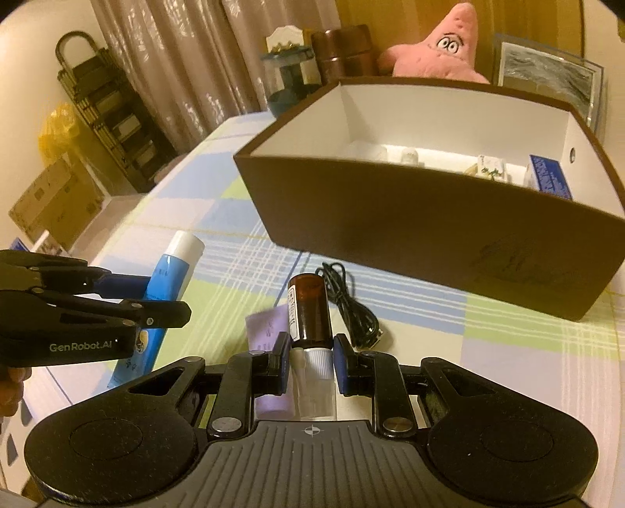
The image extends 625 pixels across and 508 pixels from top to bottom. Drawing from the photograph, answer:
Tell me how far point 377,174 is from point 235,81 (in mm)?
1617

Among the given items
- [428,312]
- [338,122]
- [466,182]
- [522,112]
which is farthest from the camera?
[338,122]

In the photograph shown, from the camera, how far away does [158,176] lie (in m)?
1.901

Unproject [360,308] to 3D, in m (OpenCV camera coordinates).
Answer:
(0.040, 0.031, 0.241)

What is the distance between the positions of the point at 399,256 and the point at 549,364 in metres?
0.167

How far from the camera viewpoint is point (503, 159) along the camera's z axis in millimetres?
334

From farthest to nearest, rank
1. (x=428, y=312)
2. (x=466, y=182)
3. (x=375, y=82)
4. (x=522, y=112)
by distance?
(x=375, y=82)
(x=522, y=112)
(x=428, y=312)
(x=466, y=182)

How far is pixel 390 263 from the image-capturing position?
26.3cm

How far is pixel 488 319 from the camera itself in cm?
21.7

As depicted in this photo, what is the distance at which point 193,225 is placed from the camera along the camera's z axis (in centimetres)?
40.7

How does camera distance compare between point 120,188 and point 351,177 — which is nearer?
point 351,177

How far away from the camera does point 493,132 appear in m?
0.312

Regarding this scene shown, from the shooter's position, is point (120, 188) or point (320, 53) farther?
point (120, 188)

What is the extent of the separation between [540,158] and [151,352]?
0.408m

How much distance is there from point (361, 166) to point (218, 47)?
1619mm

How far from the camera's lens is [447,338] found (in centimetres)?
21.8

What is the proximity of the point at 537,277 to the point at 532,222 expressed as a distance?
0.056 metres

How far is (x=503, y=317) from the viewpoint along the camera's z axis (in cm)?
21.3

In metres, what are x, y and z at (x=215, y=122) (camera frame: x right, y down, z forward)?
(-0.644, -0.985, 1.695)

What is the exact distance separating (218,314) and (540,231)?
0.969 ft

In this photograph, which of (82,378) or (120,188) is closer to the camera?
(82,378)

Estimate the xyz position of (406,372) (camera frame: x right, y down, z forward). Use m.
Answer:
(0.030, 0.033, 0.087)

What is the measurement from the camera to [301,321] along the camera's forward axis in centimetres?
14.4
